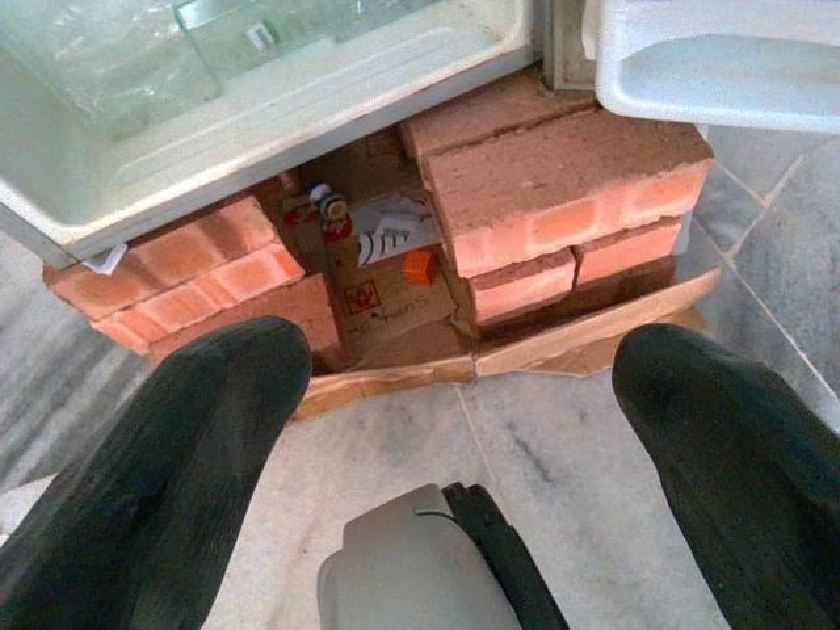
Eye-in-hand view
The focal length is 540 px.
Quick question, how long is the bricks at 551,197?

I'd put the bricks at 551,197 at 20.0 centimeters.

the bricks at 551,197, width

Approximately 10.0 centimeters.

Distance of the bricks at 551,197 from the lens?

That's 39.1 centimeters.

